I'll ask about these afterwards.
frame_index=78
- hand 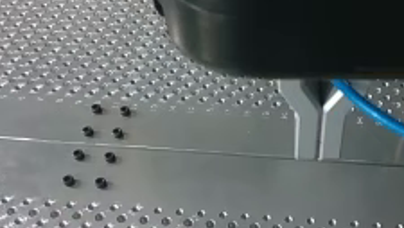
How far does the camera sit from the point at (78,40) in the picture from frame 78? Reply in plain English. Close to 67.1 centimetres.
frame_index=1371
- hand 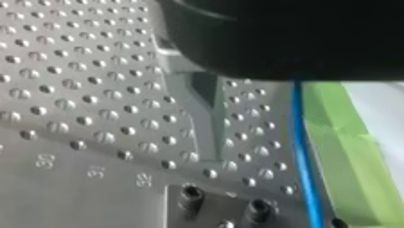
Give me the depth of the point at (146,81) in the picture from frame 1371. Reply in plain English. Depth: 31.7 centimetres.
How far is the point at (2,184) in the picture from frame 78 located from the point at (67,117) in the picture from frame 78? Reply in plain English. It's about 9.1 centimetres.
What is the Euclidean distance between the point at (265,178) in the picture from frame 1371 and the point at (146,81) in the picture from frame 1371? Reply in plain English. About 9.3 centimetres.
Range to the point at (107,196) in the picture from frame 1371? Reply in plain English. That's 22.6 centimetres.
